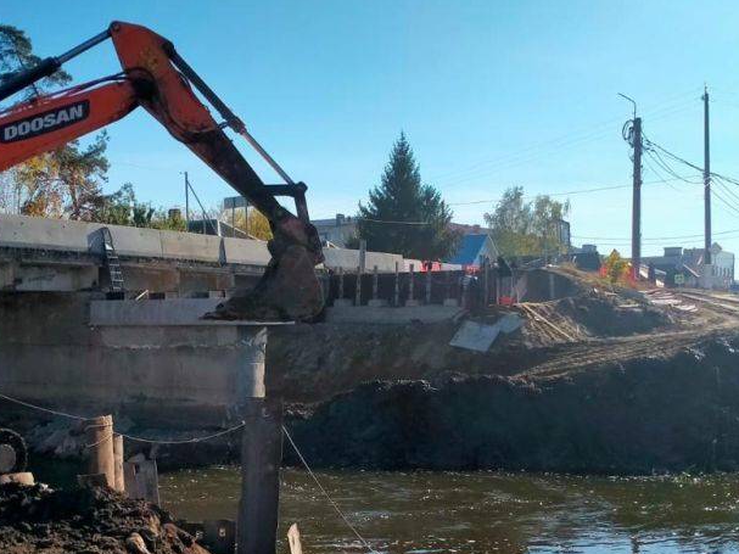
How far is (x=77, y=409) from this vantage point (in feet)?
93.1

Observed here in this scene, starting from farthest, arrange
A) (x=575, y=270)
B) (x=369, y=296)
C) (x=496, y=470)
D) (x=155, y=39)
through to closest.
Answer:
1. (x=575, y=270)
2. (x=369, y=296)
3. (x=496, y=470)
4. (x=155, y=39)

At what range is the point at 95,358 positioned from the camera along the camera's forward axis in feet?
92.6

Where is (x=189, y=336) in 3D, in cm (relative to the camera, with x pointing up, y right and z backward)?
(-155, -467, -2611)

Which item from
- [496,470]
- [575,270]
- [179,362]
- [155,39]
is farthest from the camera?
[575,270]

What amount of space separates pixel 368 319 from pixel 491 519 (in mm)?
15874

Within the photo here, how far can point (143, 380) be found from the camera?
1081 inches

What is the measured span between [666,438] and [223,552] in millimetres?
14614

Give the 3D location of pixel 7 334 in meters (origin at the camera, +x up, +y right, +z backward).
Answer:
(-1.72, -10.90, -30.23)

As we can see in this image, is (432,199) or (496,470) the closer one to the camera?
(496,470)

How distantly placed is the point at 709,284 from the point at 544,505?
44.6 m

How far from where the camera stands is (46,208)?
152ft

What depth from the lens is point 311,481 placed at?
20215 mm

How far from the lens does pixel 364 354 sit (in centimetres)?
3007

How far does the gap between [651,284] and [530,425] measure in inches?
1034

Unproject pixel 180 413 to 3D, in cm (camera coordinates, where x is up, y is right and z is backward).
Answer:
(-361, -499, -2658)

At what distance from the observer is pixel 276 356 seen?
32.1 metres

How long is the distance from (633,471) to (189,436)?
10.7 m

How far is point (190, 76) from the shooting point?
451 inches

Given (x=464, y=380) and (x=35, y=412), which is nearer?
(x=464, y=380)

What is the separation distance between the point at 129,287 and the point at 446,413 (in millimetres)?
10329

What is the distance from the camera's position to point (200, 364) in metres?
26.4

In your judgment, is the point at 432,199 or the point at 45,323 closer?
the point at 45,323
